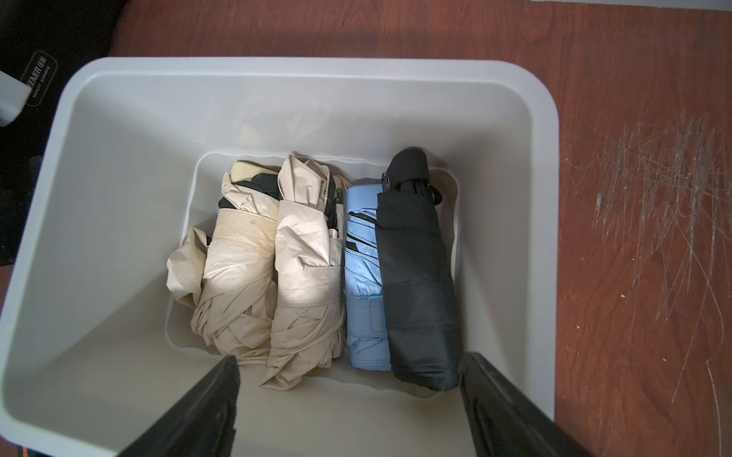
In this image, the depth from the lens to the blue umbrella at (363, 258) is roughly 23 cm.
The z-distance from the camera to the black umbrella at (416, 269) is 18 cm.
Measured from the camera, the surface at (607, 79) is 26 cm away.
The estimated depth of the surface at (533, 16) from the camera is 28 cm.
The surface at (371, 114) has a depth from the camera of 17 cm.
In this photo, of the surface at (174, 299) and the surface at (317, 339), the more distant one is the surface at (174, 299).
